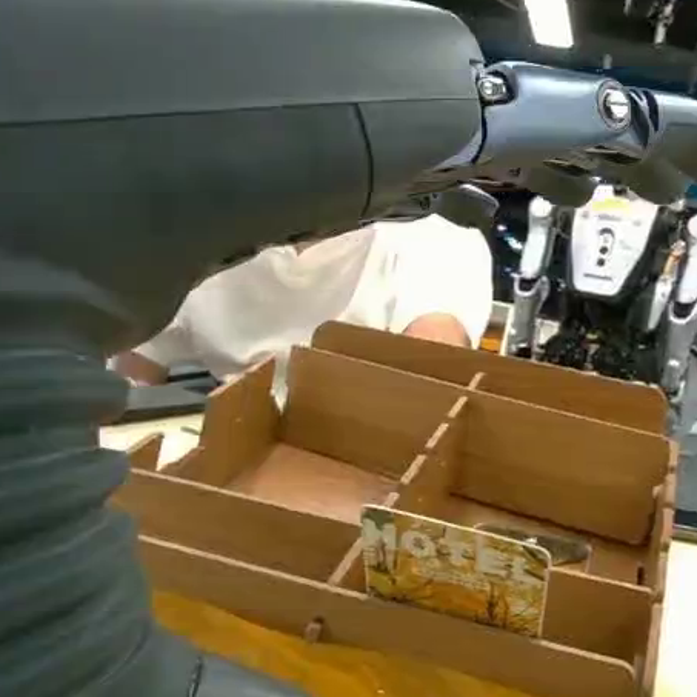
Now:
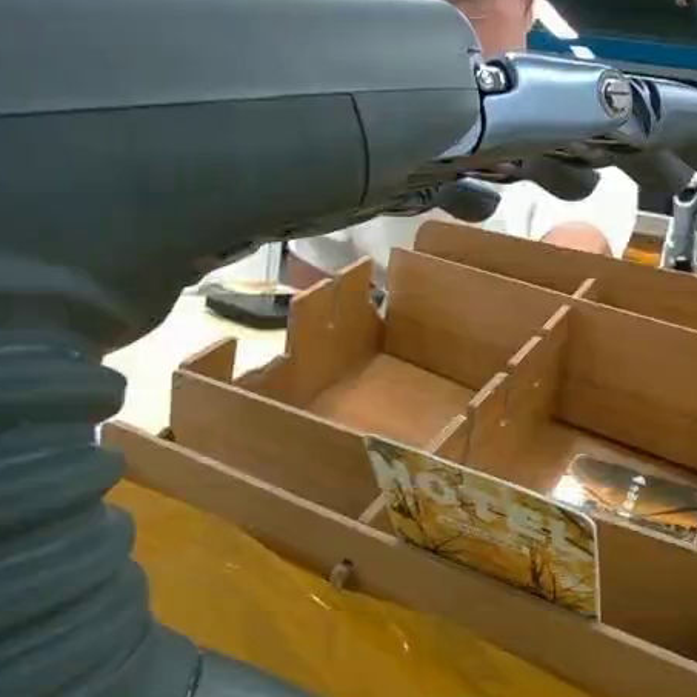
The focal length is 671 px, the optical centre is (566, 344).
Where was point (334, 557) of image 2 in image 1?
[306, 617]
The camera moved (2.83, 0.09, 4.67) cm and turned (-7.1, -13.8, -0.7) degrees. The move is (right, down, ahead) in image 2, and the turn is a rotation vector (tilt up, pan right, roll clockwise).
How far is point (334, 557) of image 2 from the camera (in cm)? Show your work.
Match in image 1: (306, 617)
Lens distortion: small
With the camera's turn undone = (306, 617) rotated by (7.1, 13.8, 0.7) degrees = (483, 509)
Disparity in x = 483 - 334 = 149 px
Pixels from centre = 483 - 566 = -83 px
Depth = (focal length * move right - pixels from centre * move ahead) / disparity = (671 * 2.83 - (-83) * 4.67) / 149 = (1898.93 - (-387.61)) / 149 = 2286.54 / 149 = 15.3 cm
